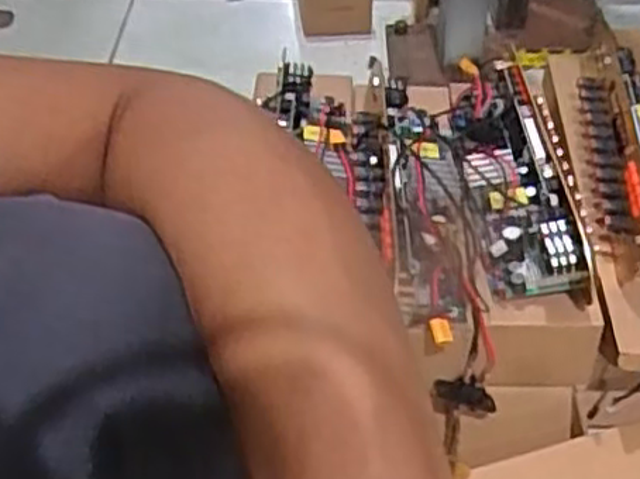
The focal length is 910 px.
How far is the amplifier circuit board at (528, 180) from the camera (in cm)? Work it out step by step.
Endpoints: (469, 60), (533, 295)
Physical span ~ 20.0 cm
Apparent span = sqrt((533 - 469)**2 + (295 - 60)**2) = 244 px
Depth = focal length * physical span / apparent span = 910 * 20.0 / 244 = 74.6 cm
